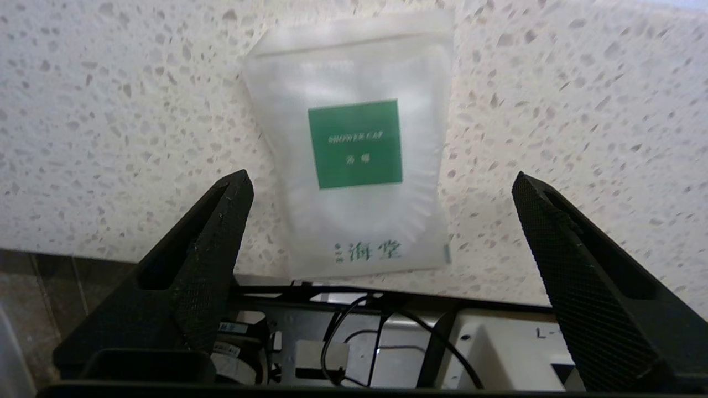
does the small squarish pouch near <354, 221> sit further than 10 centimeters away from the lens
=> Yes.
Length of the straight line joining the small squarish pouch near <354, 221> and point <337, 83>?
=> About 4.9 centimeters, straight-line.
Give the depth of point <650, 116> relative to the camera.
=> The camera is 13.1 centimeters from point <650, 116>.
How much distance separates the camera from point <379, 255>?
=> 14.0 centimeters, roughly.
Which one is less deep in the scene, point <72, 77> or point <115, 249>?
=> It's point <72, 77>.
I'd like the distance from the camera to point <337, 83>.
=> Roughly 11.6 centimeters from the viewpoint.
